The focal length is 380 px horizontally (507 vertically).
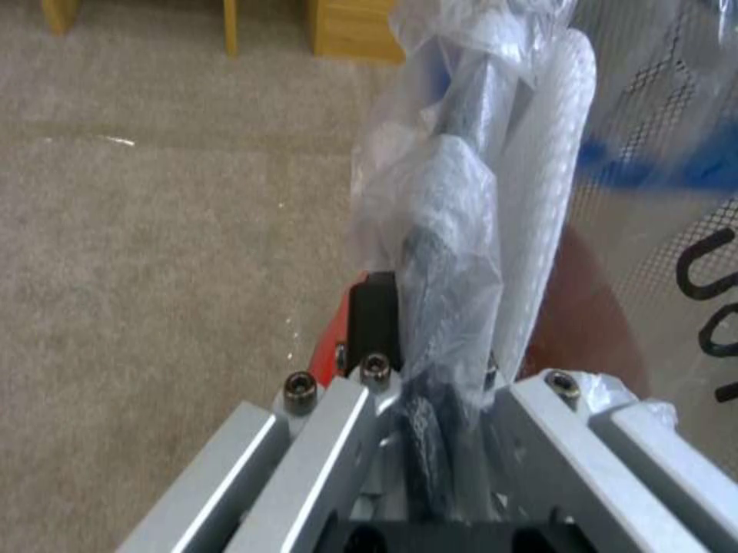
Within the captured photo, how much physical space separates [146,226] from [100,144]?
0.167 m

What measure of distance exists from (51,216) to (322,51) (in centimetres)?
57.6

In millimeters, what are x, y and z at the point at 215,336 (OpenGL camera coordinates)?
(-201, -61, -495)

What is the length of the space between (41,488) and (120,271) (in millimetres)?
213

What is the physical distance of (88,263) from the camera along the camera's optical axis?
510 millimetres

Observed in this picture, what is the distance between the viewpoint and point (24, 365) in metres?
0.434

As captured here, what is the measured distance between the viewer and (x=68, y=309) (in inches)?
18.68

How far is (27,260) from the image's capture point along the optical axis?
496 mm

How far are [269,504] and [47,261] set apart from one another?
1.976 ft

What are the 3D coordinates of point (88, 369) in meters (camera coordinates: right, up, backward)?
(-0.334, -0.084, -0.445)

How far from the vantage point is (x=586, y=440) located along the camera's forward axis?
74 millimetres

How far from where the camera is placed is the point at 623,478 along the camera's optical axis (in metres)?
0.066

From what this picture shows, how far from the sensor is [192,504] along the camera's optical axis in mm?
68

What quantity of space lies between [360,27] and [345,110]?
170 mm

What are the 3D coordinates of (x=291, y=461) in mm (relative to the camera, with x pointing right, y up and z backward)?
(-15, -27, -72)

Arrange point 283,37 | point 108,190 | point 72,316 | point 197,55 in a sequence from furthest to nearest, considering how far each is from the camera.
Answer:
point 283,37 → point 197,55 → point 108,190 → point 72,316

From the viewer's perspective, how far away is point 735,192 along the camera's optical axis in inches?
6.46

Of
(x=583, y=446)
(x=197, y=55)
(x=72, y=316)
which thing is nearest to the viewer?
(x=583, y=446)

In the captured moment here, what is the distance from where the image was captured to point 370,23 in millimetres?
835

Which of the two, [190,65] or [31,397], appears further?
[190,65]

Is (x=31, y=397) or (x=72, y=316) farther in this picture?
(x=72, y=316)

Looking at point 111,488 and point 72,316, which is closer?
point 111,488

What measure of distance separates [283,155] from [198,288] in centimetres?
25.2
